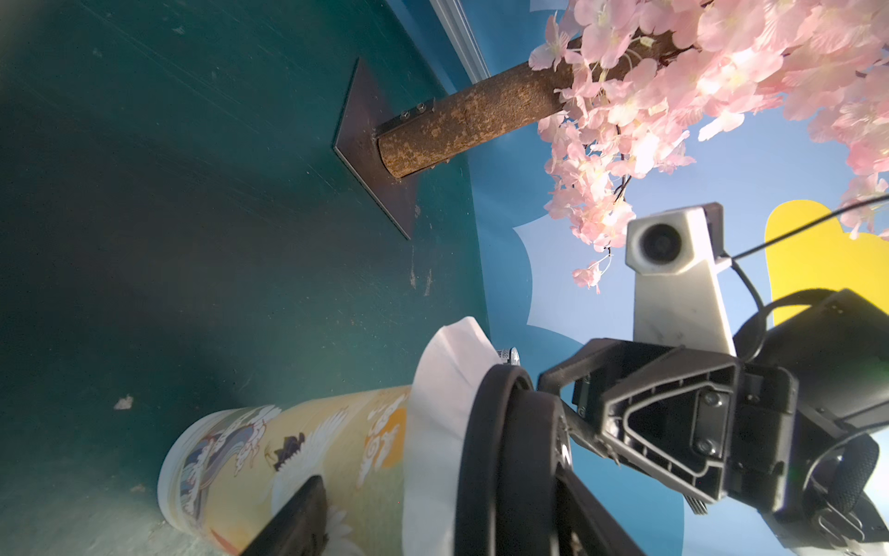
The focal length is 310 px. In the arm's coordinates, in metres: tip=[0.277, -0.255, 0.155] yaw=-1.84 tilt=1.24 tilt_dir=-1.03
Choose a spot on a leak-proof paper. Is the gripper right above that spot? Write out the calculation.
Leak-proof paper: pixel (433, 432)
Spot straight below the gripper: (242, 443)
Gap right in the image ≈ -0.016 m, ignoring height (the point only appears right of the landing spot because of the viewpoint)
Gap up in the image ≈ 0.011 m
Image right, in the arm's axes = (cos(yaw), sin(yaw)) = (cos(-1.84), sin(-1.84)) = (-0.266, -0.964)
Image up, in the arm's axes = (-sin(yaw), cos(yaw)) = (0.964, -0.266)
Move = gap right · image right + gap up · image up = -0.016 · (-0.266, -0.964) + 0.011 · (0.964, -0.266) = (0.015, 0.012) m
Target = tip + move = (0.277, -0.255) + (0.015, 0.012) = (0.292, -0.243) m
Length of the move = √(0.015² + 0.012²) = 0.019 m
Lined up (within 0.02 m)? 0.019 < 0.02, so yes
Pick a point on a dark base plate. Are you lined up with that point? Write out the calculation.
Dark base plate: pixel (370, 159)
Spot straight below the gripper: (242, 443)
Gap right in the image ≈ 0.124 m
Gap up in the image ≈ 0.242 m
Image right, in the arm's axes = (cos(yaw), sin(yaw)) = (cos(-1.84), sin(-1.84)) = (-0.266, -0.964)
Image up, in the arm's axes = (-sin(yaw), cos(yaw)) = (0.964, -0.266)
Move = gap right · image right + gap up · image up = 0.124 · (-0.266, -0.964) + 0.242 · (0.964, -0.266) = (0.200, -0.184) m
Target = tip + move = (0.277, -0.255) + (0.200, -0.184) = (0.477, -0.439) m
Length of the move = √(0.200² + (-0.184)²) = 0.272 m
Lined up (within 0.02 m)? 0.272 ≥ 0.02, so no
